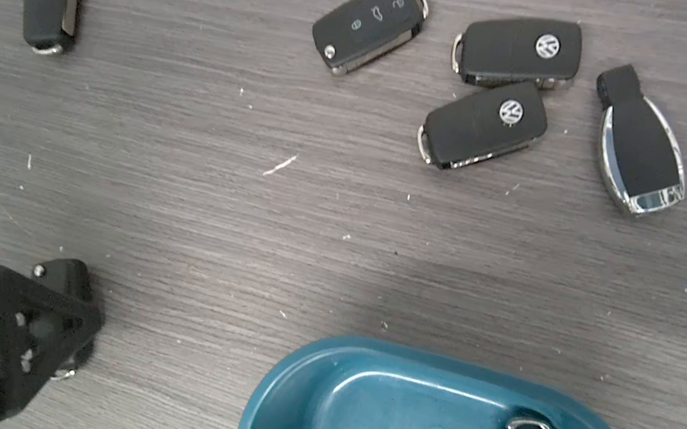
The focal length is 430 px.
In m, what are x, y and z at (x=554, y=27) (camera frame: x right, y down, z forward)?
(0.116, -0.094, 0.235)

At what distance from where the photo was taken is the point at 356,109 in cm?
27.5

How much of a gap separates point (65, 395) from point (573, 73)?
0.35m

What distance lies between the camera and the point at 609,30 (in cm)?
24.2

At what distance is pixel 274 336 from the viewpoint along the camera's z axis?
0.26m

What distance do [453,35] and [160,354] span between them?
256 millimetres

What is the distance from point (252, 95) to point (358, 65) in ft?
0.24

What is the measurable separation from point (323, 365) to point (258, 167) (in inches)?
5.36

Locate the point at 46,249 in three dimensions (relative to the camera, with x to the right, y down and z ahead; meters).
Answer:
(-0.199, 0.025, 0.318)

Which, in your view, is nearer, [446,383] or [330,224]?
[446,383]

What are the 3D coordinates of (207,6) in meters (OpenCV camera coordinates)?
(-0.090, -0.130, 0.325)

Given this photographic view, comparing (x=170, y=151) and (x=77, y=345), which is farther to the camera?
(x=170, y=151)

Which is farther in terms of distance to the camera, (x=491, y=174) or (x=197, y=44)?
(x=197, y=44)

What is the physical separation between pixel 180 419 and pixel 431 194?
0.20 m

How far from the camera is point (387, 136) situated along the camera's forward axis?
0.870ft

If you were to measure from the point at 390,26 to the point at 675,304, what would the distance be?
210mm

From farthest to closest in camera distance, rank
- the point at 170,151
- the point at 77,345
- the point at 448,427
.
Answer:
the point at 170,151
the point at 77,345
the point at 448,427

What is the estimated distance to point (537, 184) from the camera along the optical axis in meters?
0.23

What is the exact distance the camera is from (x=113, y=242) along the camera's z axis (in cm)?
30.3

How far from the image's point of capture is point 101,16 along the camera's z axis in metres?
0.35

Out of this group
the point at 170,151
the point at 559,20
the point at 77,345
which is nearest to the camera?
the point at 559,20

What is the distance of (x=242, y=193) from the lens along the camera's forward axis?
0.28m

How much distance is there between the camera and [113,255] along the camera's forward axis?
301 mm
